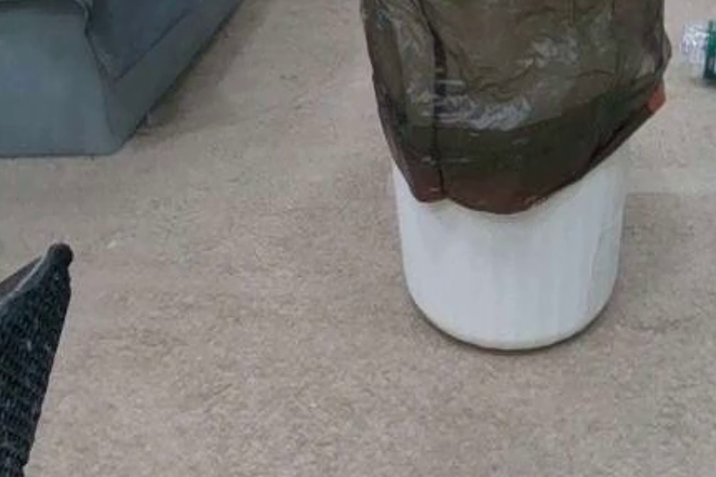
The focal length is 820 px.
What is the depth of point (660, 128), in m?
0.978
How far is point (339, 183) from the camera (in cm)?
97.5
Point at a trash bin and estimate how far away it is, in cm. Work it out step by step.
Pixel: (515, 37)
Edge pixels: (380, 117), (654, 110)
Size in pixels = √((654 − 380)² + (117 − 110)²) = 274 px
Physical size ≈ 21.7 cm
Depth = focal length × physical size ÷ size in pixels = 820 × 21.7 ÷ 274 = 64.9 cm
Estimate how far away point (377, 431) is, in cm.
65.4
